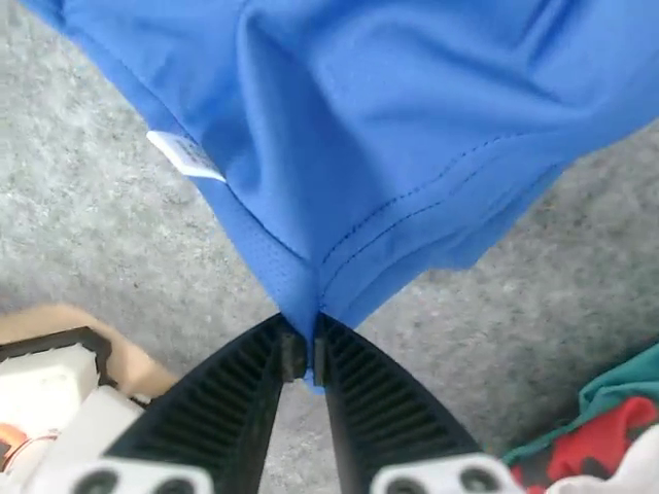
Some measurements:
> I need to know: is pixel (x=279, y=334) nearer the camera than pixel (x=491, y=220) is?
Yep.
> Identify the one closer to the camera: pixel (x=461, y=149) or pixel (x=370, y=414).
pixel (x=370, y=414)
> So how far away from us is pixel (x=112, y=375) in this picture (centimeters)?
22.8
> Depth of pixel (x=547, y=254) from the viewer (centimeters)?
16.4
